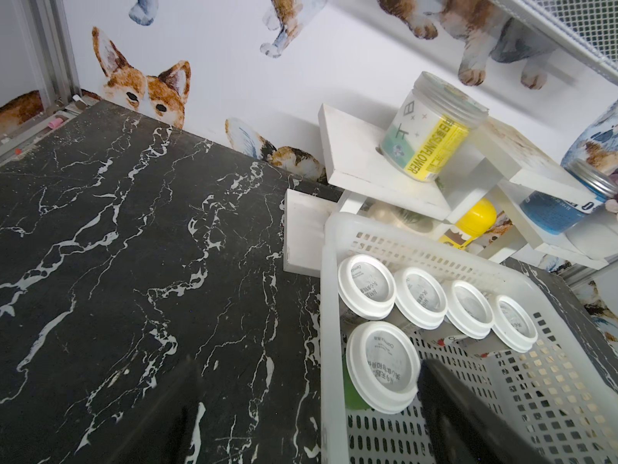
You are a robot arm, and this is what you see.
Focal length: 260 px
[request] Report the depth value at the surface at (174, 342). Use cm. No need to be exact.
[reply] 26 cm
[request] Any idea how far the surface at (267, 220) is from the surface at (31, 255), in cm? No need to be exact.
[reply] 26 cm
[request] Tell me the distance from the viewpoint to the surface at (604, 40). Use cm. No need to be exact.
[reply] 26 cm
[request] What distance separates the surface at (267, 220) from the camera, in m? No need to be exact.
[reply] 0.40 m
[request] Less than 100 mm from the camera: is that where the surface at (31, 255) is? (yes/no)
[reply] no
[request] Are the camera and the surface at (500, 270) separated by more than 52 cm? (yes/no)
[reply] no
